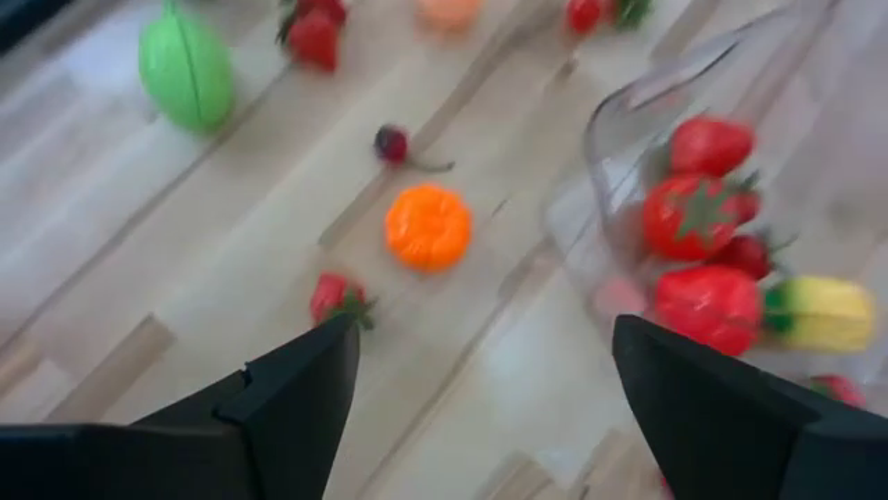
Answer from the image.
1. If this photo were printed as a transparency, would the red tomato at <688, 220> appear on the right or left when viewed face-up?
Right
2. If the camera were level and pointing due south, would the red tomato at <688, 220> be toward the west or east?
West
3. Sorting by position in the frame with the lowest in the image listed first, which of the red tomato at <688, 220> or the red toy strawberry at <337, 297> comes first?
The red toy strawberry
